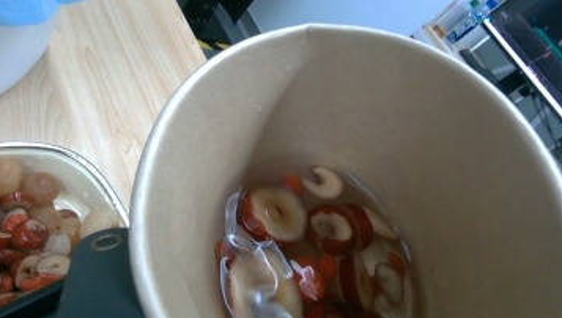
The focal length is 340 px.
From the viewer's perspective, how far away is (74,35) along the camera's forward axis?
0.425 m

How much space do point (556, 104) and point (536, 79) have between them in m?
0.131

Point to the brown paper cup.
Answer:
(367, 191)

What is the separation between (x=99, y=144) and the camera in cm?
37.1

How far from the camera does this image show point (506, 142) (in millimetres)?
73

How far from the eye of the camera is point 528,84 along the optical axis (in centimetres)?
143.5

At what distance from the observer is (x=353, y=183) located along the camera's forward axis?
126 millimetres

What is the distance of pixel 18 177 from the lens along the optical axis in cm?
19.4

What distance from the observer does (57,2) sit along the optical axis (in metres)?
0.258

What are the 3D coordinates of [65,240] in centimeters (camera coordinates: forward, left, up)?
(19.0, 11.7, -4.4)

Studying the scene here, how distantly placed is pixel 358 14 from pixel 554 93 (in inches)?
34.59

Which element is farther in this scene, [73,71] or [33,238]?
[73,71]

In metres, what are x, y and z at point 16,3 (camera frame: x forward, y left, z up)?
(0.220, 0.168, 0.099)

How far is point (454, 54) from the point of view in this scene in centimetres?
134.5

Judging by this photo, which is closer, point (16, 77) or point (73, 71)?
point (16, 77)

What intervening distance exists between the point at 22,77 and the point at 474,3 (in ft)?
4.656

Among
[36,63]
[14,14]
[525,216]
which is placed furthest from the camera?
[36,63]

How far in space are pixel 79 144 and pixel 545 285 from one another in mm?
393
